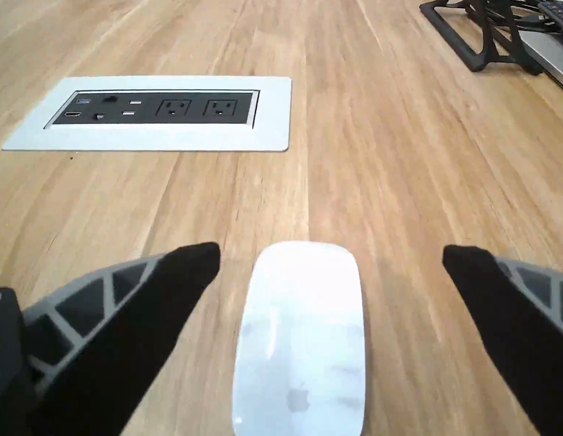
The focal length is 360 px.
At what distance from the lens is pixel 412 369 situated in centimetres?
17.1

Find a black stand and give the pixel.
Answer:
(480, 27)

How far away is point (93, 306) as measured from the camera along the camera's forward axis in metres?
0.078

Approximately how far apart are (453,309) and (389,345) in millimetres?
43

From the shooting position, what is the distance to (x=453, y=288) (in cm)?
19.6

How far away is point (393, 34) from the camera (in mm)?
431

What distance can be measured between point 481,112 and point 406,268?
0.203m

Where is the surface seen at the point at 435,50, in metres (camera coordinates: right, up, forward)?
(0.193, 0.210, 0.399)

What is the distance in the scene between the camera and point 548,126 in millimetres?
291

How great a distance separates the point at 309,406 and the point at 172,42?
422 millimetres

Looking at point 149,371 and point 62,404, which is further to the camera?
point 149,371

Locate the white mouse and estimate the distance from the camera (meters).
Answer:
(302,356), 0.163 meters

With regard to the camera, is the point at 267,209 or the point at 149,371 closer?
the point at 149,371

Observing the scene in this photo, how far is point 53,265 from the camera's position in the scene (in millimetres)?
217

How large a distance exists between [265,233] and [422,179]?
12.2 cm

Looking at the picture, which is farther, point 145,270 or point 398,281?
point 398,281

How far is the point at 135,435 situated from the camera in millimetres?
159

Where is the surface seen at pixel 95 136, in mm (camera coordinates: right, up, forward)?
(-158, 65, 297)

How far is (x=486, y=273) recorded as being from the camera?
0.280ft
